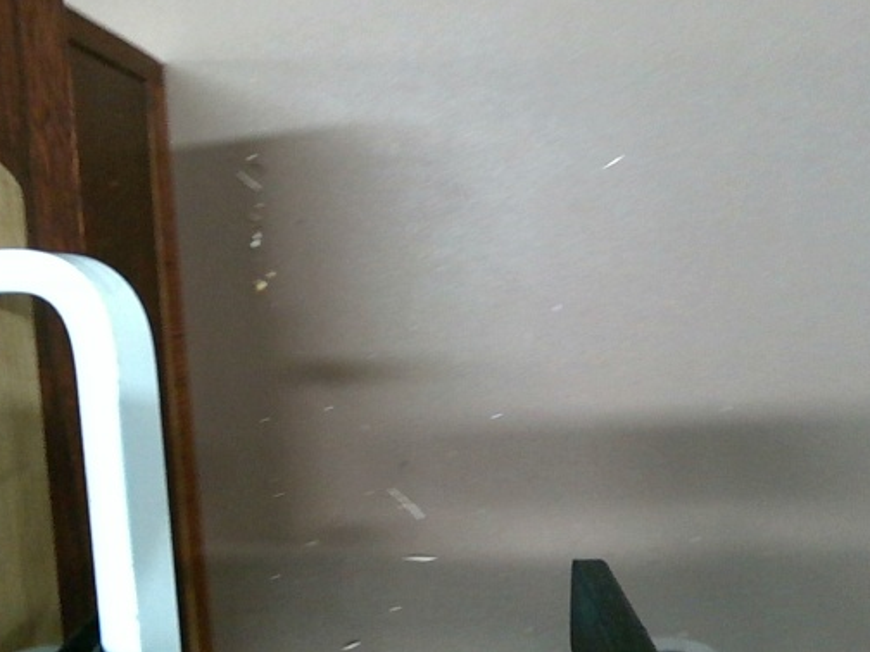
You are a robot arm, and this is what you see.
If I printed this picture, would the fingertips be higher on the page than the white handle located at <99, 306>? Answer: No.
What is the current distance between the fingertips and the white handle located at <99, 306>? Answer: ~3.8 in.
